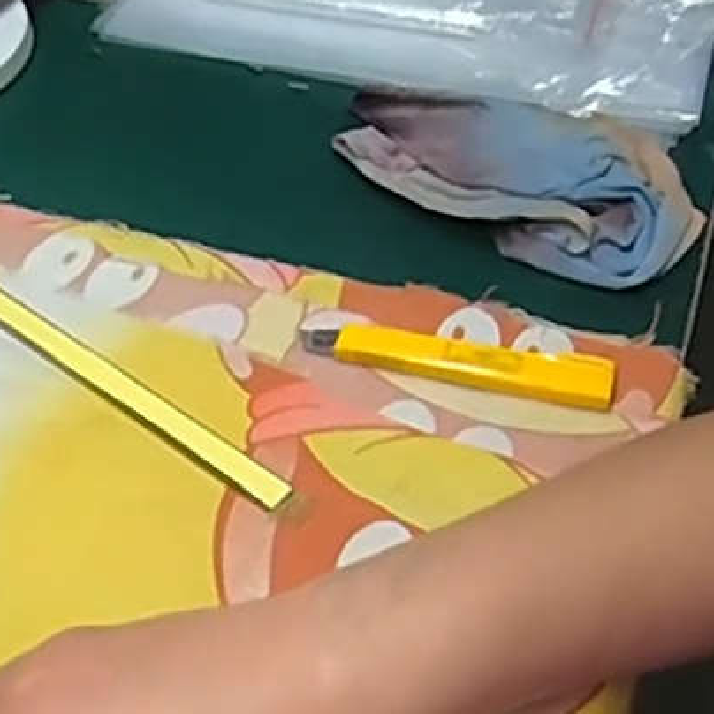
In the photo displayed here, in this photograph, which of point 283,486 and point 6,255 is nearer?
point 283,486

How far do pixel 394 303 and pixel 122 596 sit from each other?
166mm

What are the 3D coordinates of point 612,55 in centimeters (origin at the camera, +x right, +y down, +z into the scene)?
(13.9, -16.5, 55.6)

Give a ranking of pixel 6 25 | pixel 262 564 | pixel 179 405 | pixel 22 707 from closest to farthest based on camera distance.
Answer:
1. pixel 22 707
2. pixel 262 564
3. pixel 179 405
4. pixel 6 25

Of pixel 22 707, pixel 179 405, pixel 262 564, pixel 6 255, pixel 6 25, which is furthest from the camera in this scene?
pixel 6 25

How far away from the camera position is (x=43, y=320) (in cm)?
45.6

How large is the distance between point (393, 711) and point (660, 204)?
294 millimetres

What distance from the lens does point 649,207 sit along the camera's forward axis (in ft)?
1.58

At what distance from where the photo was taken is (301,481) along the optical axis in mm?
402

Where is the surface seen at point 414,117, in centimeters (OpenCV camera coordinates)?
(2.9, -12.3, 53.2)

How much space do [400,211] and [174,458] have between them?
0.536ft

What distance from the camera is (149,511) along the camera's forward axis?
398 millimetres

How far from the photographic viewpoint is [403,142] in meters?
0.53

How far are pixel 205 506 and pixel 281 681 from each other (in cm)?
12.8

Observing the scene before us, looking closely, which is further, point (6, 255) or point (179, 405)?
point (6, 255)

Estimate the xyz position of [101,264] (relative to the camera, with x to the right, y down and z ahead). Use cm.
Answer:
(-11.3, -4.2, 47.9)

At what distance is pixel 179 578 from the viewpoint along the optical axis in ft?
1.25

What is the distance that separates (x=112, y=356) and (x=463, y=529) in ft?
0.64

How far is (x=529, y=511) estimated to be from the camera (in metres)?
0.32

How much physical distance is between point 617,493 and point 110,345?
0.23 meters

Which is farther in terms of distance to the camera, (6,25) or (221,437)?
(6,25)

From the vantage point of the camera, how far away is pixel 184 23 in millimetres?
596

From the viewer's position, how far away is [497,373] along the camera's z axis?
0.42 meters
